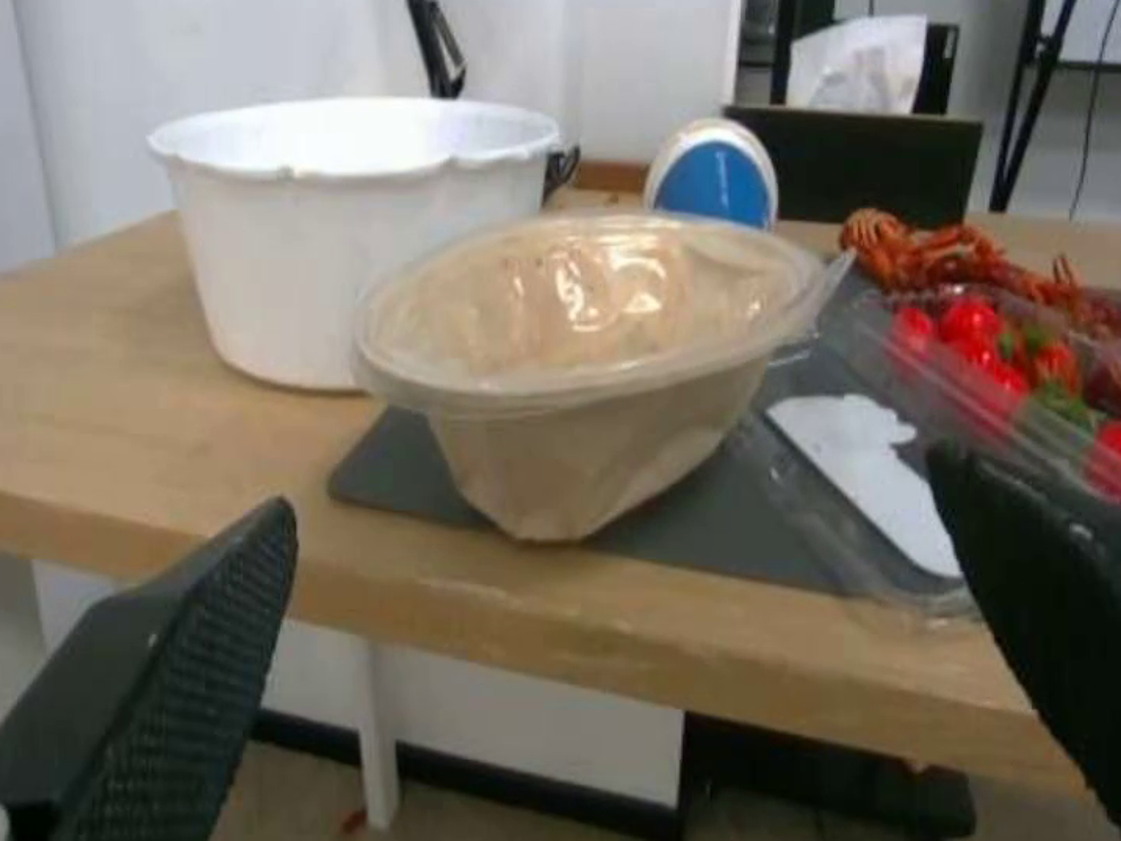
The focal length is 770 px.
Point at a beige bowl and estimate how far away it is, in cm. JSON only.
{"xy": [623, 324], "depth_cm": 36.4}
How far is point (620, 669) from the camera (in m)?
0.254
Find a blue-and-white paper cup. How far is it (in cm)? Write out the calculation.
Position in the image: (713, 168)
Edges: (657, 158), (775, 179)
Size in the image = √((775 - 657)² + (179 - 158)²) = 120 px
Physical size ≈ 7.7 cm
Distance = focal length × physical size / size in the image = 770 × 7.7 / 120 = 49.4 cm
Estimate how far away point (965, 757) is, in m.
0.231
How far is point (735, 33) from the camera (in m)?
0.772
